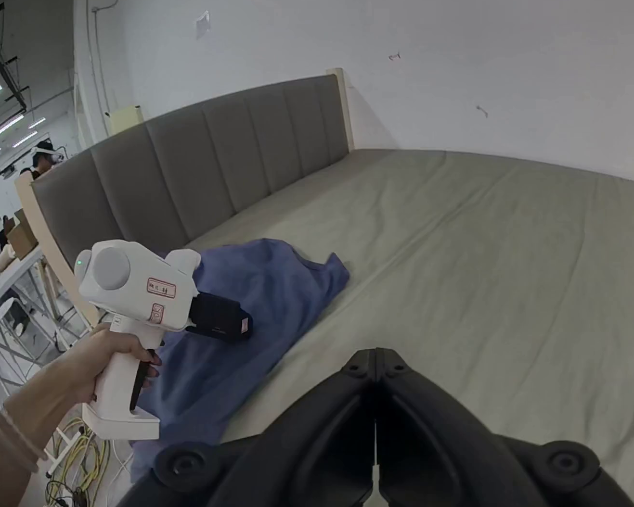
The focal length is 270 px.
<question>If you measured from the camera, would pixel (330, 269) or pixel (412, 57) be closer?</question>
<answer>It's pixel (330, 269).</answer>
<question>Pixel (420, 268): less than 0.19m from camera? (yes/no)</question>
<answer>no</answer>
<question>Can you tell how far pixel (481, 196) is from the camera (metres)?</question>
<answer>That's 0.562m.</answer>
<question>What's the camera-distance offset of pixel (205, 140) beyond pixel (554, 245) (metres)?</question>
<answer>The gap is 0.331m.</answer>
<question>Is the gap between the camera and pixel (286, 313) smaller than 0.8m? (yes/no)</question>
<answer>yes</answer>
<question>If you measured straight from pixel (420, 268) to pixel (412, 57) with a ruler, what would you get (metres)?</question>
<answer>Just about 0.851m.</answer>
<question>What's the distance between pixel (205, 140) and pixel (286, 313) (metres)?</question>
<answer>Around 0.558m, point to point.</answer>
